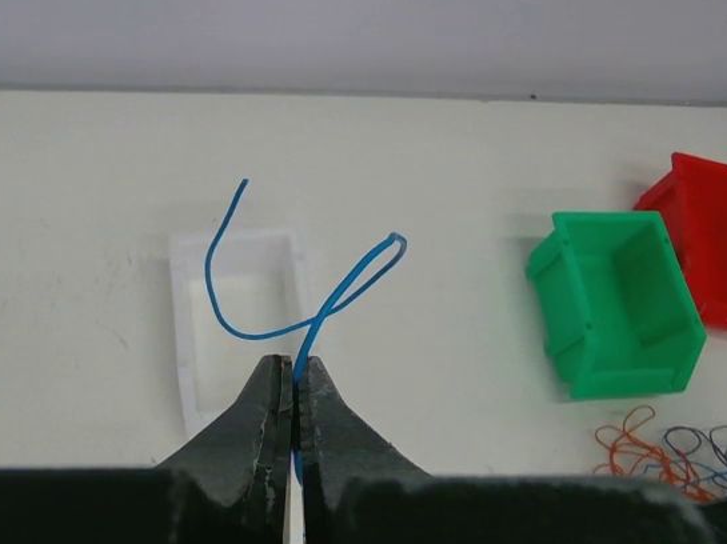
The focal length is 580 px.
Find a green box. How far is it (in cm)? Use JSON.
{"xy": [623, 346], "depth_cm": 60.6}
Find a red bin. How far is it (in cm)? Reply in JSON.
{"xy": [718, 202], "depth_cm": 65.5}
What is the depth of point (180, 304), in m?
0.520
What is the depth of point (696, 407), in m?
0.587
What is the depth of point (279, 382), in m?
0.118
